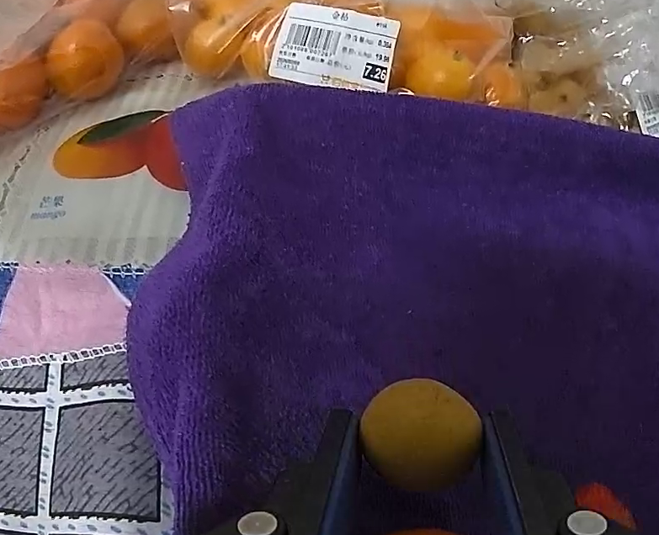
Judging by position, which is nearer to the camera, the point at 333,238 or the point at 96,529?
the point at 96,529

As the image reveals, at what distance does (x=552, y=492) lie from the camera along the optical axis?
7.7 centimetres

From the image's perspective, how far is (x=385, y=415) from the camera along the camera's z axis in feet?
0.352

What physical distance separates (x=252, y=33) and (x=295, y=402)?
0.170m

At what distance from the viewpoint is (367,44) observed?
0.206 metres

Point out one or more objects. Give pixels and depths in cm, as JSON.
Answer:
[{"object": "yellowish fruit", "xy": [418, 432], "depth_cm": 10.3}, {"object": "purple towel", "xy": [512, 259], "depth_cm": 17.9}]

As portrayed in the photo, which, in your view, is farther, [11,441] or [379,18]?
[379,18]

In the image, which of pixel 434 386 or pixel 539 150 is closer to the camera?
pixel 434 386

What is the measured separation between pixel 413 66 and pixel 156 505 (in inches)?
7.41

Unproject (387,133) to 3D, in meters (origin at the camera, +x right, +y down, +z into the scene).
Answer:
(0.019, -0.047, 0.176)

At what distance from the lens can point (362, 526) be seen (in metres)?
0.122

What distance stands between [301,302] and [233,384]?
3.7 centimetres

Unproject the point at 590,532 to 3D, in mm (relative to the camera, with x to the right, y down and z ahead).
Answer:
(39, 41, 65)

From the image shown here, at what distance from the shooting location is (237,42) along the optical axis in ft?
0.734

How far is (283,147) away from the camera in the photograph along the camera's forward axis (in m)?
0.164

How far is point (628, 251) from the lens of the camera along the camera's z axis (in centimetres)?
18.7

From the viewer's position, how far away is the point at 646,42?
19.2 centimetres

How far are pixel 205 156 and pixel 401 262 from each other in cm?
7.5
